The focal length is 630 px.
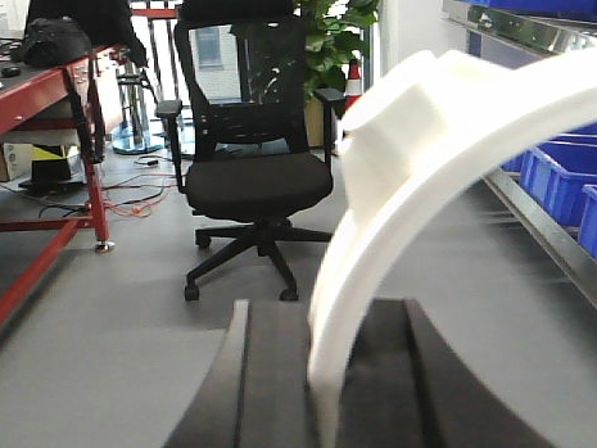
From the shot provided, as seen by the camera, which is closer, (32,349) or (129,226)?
(32,349)

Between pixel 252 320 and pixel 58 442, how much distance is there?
1.741 m

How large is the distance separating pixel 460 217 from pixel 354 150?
2.635m

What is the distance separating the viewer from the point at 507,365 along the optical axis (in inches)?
70.25

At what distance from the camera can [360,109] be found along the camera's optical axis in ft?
0.298

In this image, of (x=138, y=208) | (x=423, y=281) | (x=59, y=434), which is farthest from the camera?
(x=138, y=208)

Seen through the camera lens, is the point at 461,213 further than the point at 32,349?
Yes

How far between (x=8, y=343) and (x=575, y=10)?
220.2 centimetres

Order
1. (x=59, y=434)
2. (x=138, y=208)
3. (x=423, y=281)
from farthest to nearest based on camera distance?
(x=138, y=208) → (x=423, y=281) → (x=59, y=434)

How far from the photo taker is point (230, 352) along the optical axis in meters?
0.095

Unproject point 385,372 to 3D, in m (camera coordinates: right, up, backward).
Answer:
(0.012, -0.021, -0.090)

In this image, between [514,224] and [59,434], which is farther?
[514,224]

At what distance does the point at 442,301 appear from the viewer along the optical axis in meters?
2.093

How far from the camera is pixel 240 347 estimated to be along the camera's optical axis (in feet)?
0.313

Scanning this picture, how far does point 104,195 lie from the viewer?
3.145 m

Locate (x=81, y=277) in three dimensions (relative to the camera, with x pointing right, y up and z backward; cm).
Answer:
(-80.0, -19.6, -241.6)

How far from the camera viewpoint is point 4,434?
5.576 feet

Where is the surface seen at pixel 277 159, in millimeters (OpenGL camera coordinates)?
(-76, 233, -2294)

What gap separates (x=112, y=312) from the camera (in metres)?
2.176

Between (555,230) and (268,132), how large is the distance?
110.7 centimetres

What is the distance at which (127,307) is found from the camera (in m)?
2.201

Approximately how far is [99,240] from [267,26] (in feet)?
3.545

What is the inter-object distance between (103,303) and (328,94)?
41.28 inches
